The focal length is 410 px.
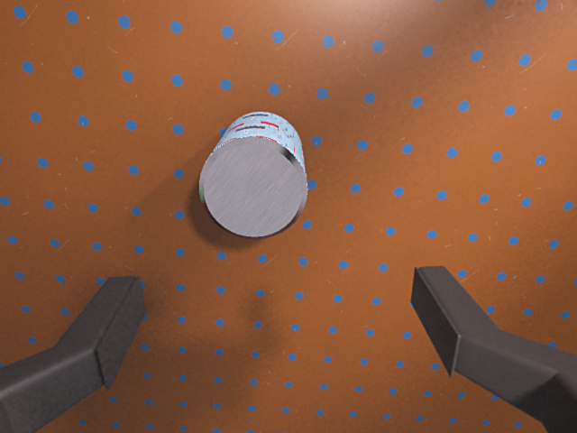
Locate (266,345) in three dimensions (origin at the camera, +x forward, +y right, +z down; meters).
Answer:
(0.466, -0.025, 0.147)

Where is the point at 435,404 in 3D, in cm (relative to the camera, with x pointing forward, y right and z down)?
(50.3, 18.0, 23.0)

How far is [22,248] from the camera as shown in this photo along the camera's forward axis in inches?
16.39

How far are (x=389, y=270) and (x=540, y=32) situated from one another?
0.248 m

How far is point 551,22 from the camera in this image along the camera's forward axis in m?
0.336

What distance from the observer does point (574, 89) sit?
0.357m

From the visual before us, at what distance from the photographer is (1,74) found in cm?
35.1

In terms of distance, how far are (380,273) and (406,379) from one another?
0.151 meters

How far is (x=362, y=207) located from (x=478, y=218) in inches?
4.54

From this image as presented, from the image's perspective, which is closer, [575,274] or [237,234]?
[237,234]

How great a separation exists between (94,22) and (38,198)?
6.86 inches

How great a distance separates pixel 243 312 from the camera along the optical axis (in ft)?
1.470

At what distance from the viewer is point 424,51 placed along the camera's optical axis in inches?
13.58

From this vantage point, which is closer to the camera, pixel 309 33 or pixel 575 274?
pixel 309 33

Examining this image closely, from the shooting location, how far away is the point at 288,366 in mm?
478

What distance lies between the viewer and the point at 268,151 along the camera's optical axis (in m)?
0.266
